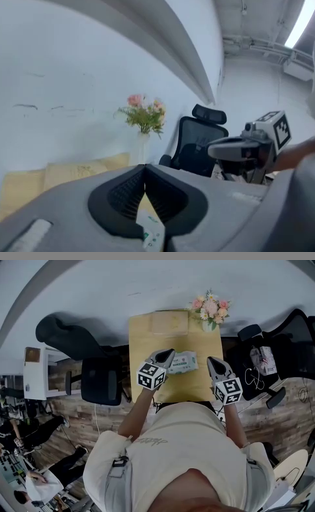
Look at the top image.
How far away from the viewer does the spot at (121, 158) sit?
The spot at (121, 158) appears at a camera distance of 0.500 metres.

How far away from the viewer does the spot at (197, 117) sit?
The spot at (197, 117) appears at a camera distance of 0.976 metres.

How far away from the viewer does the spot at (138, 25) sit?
The spot at (138, 25) appears at a camera distance of 0.328 metres.

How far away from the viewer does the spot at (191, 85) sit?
The spot at (191, 85) appears at a camera distance of 1.075 metres.

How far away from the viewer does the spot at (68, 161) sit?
The spot at (68, 161) appears at a camera distance of 0.301 metres.

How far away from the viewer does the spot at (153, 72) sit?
The spot at (153, 72) appears at a camera distance of 0.525 metres.

